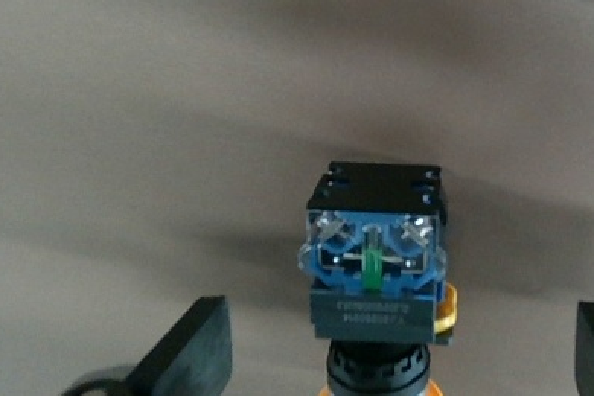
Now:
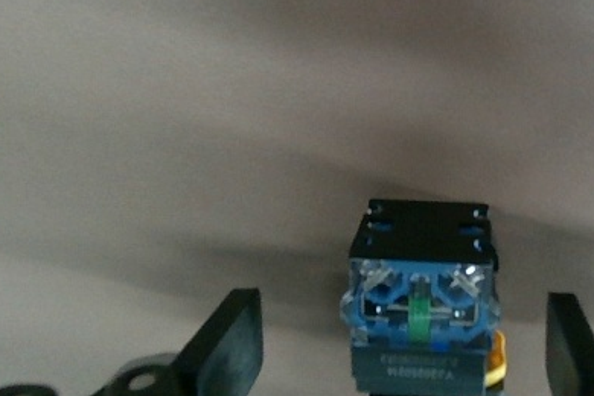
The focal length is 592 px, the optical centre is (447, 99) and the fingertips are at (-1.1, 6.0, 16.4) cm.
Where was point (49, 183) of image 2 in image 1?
[45, 167]
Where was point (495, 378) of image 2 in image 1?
[445, 325]
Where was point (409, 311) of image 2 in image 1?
[363, 260]
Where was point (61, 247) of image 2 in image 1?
[58, 231]
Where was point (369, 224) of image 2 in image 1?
[329, 183]
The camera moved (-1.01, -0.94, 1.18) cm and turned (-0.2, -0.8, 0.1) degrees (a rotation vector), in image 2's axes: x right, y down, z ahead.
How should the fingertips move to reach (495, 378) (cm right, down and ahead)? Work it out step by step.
In image 1: (445, 325)
Lens distortion: small
Without the rotation = (445, 325) rotated by (0.2, 0.8, -0.1) degrees = (454, 323)
Disparity in y = 323 − 378 = -55 px
Pixels from centre = 323 − 99 = 224 px
Depth = (focal length × move down − pixels from centre × move ahead) / disparity = (592 × (-0.94) − 224 × 1.18) / (-55) = (-556.48 − 264.32) / (-55) = -820.8 / (-55) = 14.9 cm
Right of the camera = (x − centre x) × depth / focal length = (495 − 447) × 14.9 / 592 = 1.2 cm
Down from the camera = (y − centre y) × depth / focal length = (378 − 99) × 14.9 / 592 = 7.0 cm
Offset = (right, down, depth) − fingertips = (1.2, 7.0, 14.9) − (-1.1, 6.0, 16.4) = (2.3, 1.0, -1.5) cm
If I closed now, would that point be between the fingertips? maybe
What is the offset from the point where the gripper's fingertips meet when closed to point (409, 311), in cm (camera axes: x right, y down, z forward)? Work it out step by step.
In image 1: (363, 260)
Lens distortion: small
Without the rotation = (363, 260) rotated by (0.2, 0.8, -0.1) degrees = (372, 258)
Disparity in y = 258 − 311 = -53 px
Pixels from centre = 258 − 99 = 159 px
Depth = (focal length × move down − pixels from centre × move ahead) / disparity = (592 × (-0.94) − 159 × 1.18) / (-53) = (-556.48 − 187.62) / (-53) = -744.1 / (-53) = 14.0 cm
Right of the camera = (x − centre x) × depth / focal length = (409 − 447) × 14.0 / 592 = -0.9 cm
Down from the camera = (y − centre y) × depth / focal length = (311 − 99) × 14.0 / 592 = 5.0 cm
Offset = (right, down, depth) − fingertips = (-0.9, 5.0, 14.0) − (-1.1, 6.0, 16.4) = (0.2, -1.0, -2.4) cm
If I closed now, would that point be between the fingertips? maybe
